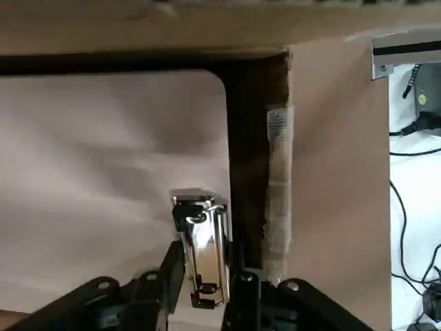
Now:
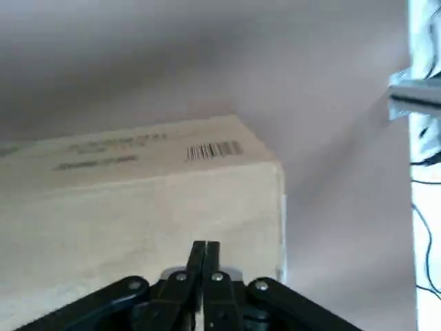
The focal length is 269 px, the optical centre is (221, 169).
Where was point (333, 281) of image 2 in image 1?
[311, 273]
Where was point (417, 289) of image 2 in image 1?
[392, 279]
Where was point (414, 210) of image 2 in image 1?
[391, 189]
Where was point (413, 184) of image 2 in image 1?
[390, 157]
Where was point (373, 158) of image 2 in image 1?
[354, 123]
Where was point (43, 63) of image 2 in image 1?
out of view
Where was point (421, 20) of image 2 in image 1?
out of view
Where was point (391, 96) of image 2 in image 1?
[373, 50]
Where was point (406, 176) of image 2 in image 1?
[385, 147]
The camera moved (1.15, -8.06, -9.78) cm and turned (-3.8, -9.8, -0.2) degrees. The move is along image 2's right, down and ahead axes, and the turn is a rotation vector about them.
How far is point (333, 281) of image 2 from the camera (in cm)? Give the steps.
In image 1: (311, 273)
Lens distortion: small
Corrected for the turn = (311, 273) rotated by (3.8, 9.8, 0.2) degrees = (362, 260)
Parallax in x = 362 - 333 = 29 px
Pixels from centre = 362 - 221 = 141 px
Depth = (focal length · move right - pixels from centre · move ahead) / parallax = (269 · 1.15 - 141 · (-9.78)) / 29 = (309.35 - (-1378.98)) / 29 = 1688.33 / 29 = 58.2 cm
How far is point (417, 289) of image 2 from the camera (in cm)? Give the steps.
In image 1: (392, 279)
Lens distortion: small
Corrected for the turn = (392, 279) rotated by (3.8, 9.8, 0.2) degrees = (459, 273)
Parallax in x = 459 - 417 = 42 px
Pixels from centre = 459 - 221 = 238 px
Depth = (focal length · move right - pixels from centre · move ahead) / parallax = (269 · 1.15 - 238 · (-9.78)) / 42 = (309.35 - (-2327.64)) / 42 = 2636.99 / 42 = 62.8 cm
